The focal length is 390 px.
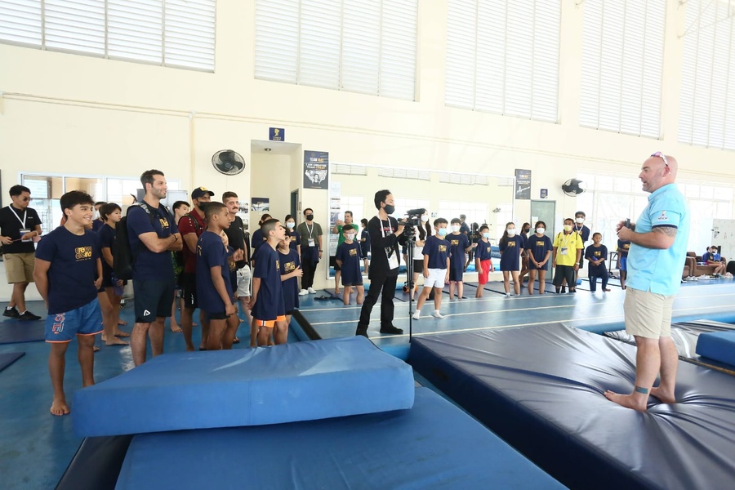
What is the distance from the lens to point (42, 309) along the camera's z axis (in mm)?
5945

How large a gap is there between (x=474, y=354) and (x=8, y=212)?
605 cm

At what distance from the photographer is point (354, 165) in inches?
334

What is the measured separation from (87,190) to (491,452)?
24.6 feet

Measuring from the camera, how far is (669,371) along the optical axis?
99.7 inches

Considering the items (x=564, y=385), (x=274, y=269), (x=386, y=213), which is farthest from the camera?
(x=386, y=213)

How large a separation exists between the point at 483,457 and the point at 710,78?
52.9 feet

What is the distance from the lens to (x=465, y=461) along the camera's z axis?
1784mm

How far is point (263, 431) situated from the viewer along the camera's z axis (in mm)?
2045

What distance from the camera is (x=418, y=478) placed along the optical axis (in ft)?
5.45

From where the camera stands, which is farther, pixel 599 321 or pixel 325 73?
pixel 325 73

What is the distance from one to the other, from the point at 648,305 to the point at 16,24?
9.31m

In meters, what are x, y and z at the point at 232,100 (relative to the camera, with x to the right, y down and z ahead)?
(-2.57, -2.76, 7.47)

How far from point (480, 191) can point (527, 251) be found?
11.7 feet

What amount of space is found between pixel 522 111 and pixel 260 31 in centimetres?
654

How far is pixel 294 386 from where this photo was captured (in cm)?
207

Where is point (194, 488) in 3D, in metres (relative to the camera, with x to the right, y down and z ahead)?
(-0.69, 0.97, 1.57)

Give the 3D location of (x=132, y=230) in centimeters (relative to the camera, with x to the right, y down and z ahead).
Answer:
(-180, -11, 301)

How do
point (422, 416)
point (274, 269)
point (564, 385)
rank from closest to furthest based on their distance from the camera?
point (422, 416), point (564, 385), point (274, 269)

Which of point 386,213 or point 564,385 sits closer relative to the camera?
point 564,385

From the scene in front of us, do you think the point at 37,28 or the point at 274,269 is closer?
the point at 274,269

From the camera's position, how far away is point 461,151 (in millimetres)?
9305

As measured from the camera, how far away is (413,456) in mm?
1826
